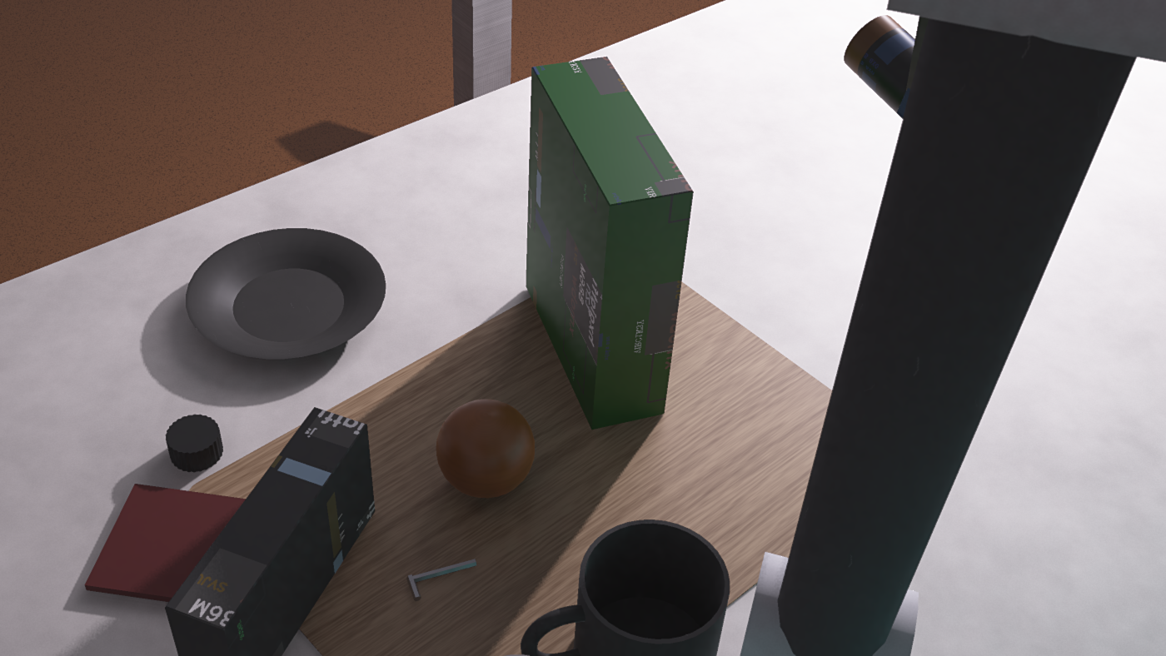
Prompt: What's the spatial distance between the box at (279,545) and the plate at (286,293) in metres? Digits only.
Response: 0.326

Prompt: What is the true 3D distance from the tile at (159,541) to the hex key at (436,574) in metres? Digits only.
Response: 0.181

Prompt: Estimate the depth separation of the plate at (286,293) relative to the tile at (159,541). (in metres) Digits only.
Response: 0.184

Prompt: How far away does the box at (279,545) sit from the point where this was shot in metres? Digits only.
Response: 0.771

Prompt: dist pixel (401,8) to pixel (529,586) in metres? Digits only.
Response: 2.266

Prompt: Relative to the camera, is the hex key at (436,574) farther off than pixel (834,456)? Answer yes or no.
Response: yes

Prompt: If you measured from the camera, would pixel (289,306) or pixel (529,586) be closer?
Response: pixel (529,586)

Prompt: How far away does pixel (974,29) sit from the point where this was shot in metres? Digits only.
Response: 0.347

